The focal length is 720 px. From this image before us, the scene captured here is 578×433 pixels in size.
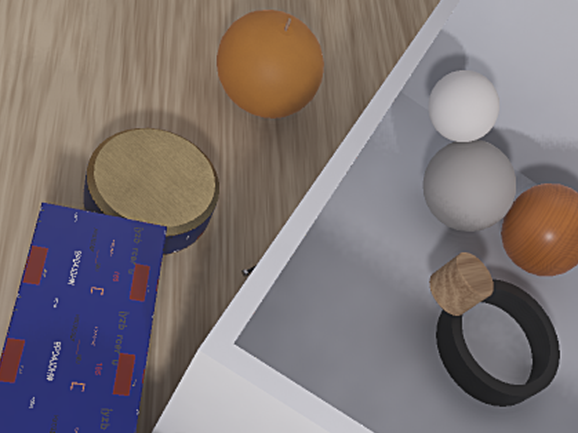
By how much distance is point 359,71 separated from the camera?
0.652 meters

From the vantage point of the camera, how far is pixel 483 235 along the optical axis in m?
0.592

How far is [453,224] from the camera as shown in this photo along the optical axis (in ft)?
1.810

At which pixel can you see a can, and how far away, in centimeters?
(153, 184), 48.1 centimeters

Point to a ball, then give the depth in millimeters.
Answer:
(464, 106), 517 millimeters

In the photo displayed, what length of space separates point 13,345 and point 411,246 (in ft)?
1.006

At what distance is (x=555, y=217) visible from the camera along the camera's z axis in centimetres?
52.9

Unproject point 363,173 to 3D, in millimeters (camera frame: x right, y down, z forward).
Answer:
(61, -35, 586)

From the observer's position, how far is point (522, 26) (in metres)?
0.551

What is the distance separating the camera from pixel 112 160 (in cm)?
48.0

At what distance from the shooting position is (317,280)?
51.8 cm

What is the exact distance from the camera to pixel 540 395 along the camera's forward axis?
0.525 m

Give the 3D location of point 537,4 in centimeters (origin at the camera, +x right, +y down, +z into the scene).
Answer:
(18.8, -16.0, 53.3)
